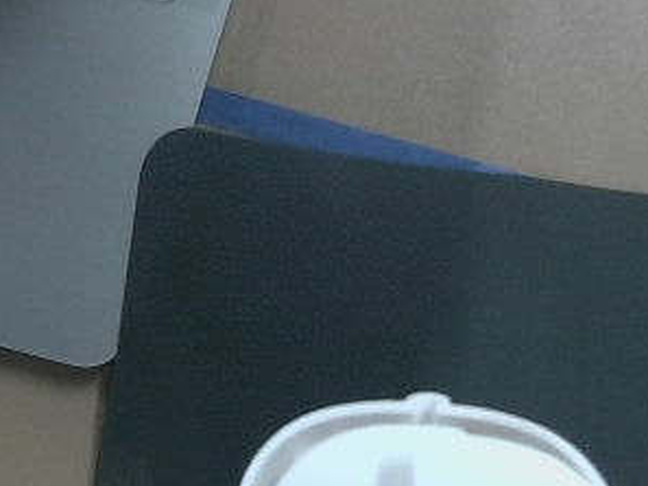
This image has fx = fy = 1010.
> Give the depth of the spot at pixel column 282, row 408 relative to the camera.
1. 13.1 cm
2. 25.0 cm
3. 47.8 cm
2.
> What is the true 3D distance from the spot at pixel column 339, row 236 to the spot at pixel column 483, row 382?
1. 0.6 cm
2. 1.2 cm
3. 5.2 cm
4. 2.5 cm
3.
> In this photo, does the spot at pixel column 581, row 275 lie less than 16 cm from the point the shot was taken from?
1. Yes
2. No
2.
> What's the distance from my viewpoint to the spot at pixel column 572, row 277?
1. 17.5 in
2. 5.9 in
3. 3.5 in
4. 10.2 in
4.
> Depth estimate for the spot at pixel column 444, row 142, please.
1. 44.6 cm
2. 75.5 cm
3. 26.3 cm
3.
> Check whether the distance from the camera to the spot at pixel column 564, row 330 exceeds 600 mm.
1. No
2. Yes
1.
